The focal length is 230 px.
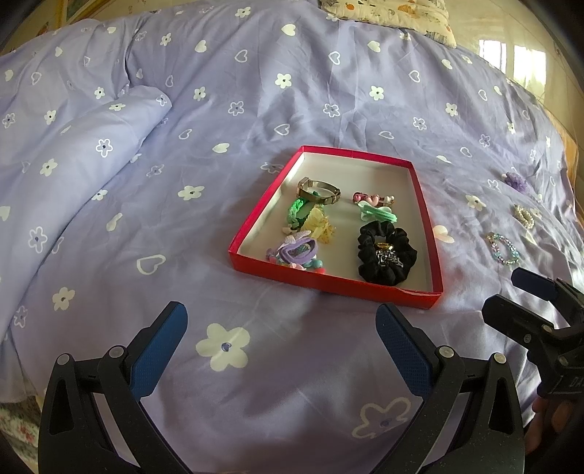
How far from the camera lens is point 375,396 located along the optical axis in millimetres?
116

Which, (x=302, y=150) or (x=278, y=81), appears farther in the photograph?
(x=278, y=81)

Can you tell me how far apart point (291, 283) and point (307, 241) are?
4.9 centimetres

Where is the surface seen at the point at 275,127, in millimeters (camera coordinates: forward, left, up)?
(469, 14, 258)

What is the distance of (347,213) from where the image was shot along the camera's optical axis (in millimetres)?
288

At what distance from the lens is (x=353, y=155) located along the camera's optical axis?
0.382 meters

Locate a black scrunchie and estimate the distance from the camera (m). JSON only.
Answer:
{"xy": [386, 253], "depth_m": 0.214}

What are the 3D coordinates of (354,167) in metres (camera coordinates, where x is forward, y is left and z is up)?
(0.380, -0.132, 0.132)

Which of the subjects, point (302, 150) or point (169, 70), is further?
point (169, 70)

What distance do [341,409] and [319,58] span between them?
2.086ft

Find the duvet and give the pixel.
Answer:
(91, 153)

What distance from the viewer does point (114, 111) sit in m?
0.368

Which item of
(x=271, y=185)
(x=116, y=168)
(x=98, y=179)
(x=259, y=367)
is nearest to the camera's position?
(x=259, y=367)

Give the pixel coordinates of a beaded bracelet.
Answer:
[503,248]

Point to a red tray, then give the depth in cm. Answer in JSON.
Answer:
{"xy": [252, 226], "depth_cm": 26.0}

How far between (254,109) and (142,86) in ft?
1.257

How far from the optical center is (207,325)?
0.173 meters

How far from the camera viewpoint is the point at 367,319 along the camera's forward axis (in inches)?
6.69

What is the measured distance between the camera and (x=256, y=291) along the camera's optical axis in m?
0.205

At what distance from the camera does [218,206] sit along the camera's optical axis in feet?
1.006

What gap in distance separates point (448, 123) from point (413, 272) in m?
0.541

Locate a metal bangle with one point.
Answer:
(318, 190)
